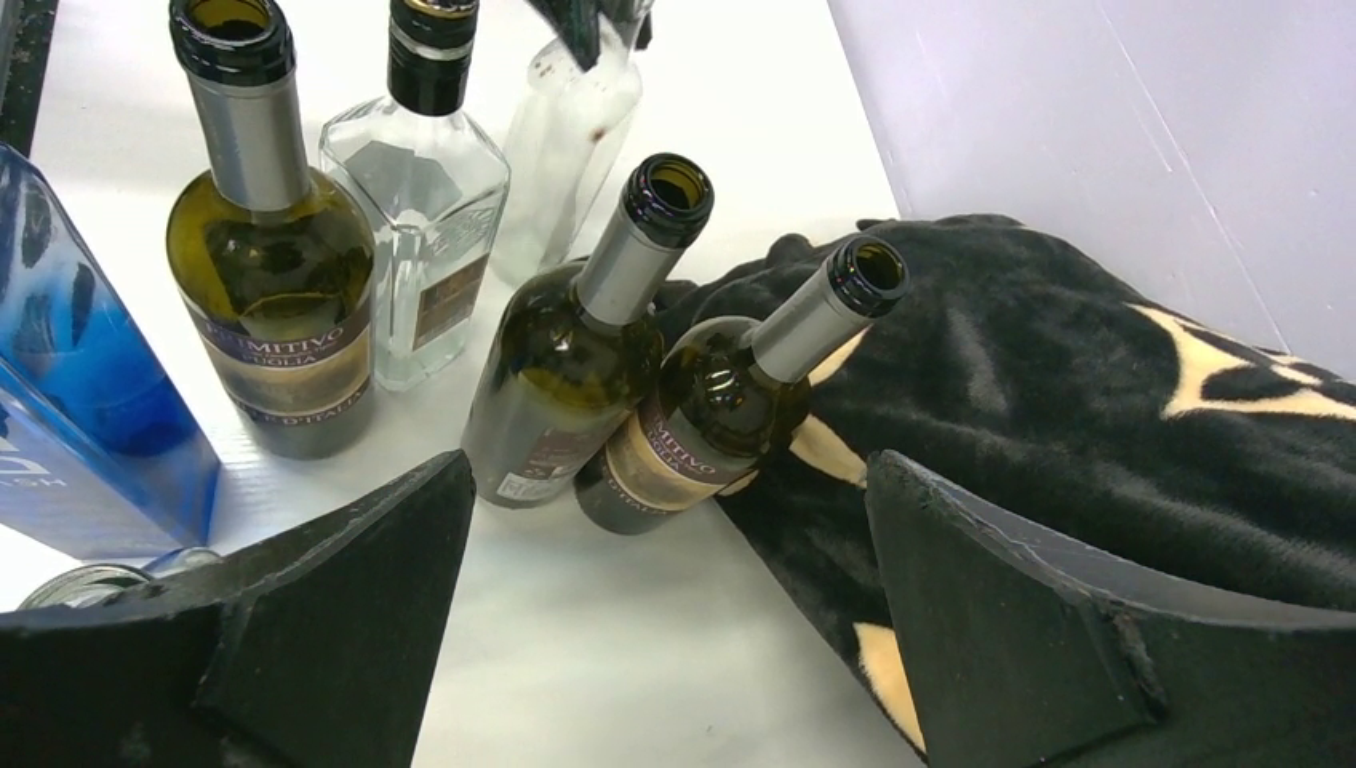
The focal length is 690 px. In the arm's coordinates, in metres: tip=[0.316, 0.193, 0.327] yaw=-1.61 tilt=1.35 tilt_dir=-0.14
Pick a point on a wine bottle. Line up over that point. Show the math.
Wine bottle: at (721, 412)
Spot straight below the gripper: (459, 625)
Error right in the picture: about 0.079 m
Error up in the picture: about 0.074 m
Picture right, in the arm's axes = (cos(yaw), sin(yaw)) = (cos(-1.61), sin(-1.61)) = (-0.039, -0.999)
Picture up, in the arm's axes = (-sin(yaw), cos(yaw)) = (0.999, -0.039)
Move = error right * picture right + error up * picture up = 0.079 * (-0.039, -0.999) + 0.074 * (0.999, -0.039) = (0.071, -0.082) m
New position = tip + move = (0.316, 0.193) + (0.071, -0.082) = (0.387, 0.111) m
Distance to move = sqrt(0.071^2 + (-0.082)^2) = 0.108 m
Lined up to begin with (within 0.02 m)? 0.108 >= 0.02, so no
